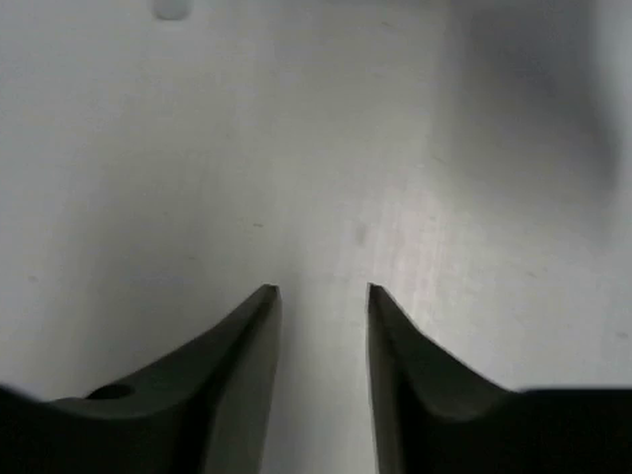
Query: Tell me how far into the scene pixel (x=546, y=331) sits, measured from the camera.
Result: about 9.5 in
Query: Could you estimate how far pixel (x=601, y=374) is from the camera?
Result: about 9.5 in
Query: camera to pixel (x=7, y=312) distance pls
Result: about 9.3 in
Query: Determine the distance from pixel (x=113, y=110) to pixel (x=7, y=312).
Result: about 4.0 in
Query: the depth at pixel (x=149, y=316)?
Result: about 9.4 in
